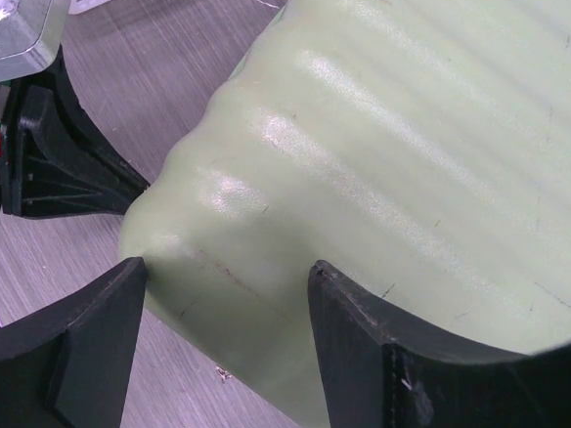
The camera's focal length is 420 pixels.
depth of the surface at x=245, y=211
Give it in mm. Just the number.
155
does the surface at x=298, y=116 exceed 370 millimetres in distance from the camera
no
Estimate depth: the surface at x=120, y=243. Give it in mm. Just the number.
158
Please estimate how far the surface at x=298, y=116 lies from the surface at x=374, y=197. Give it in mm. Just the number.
42
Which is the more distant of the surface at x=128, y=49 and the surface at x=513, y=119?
surface at x=128, y=49
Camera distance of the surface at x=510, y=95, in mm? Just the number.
177
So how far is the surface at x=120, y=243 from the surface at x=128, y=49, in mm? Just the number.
311
